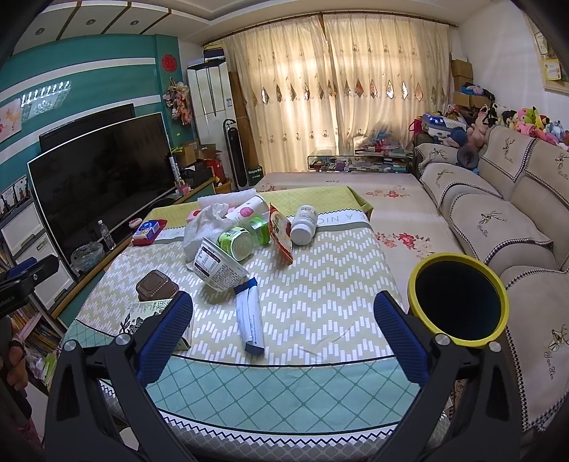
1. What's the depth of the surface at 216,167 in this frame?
around 243cm
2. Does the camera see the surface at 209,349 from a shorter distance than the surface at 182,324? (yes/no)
no
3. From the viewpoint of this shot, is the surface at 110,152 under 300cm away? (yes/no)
yes
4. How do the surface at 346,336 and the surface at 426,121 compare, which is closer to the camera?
the surface at 346,336
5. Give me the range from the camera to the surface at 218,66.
around 204cm
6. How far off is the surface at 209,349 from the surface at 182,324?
around 19cm
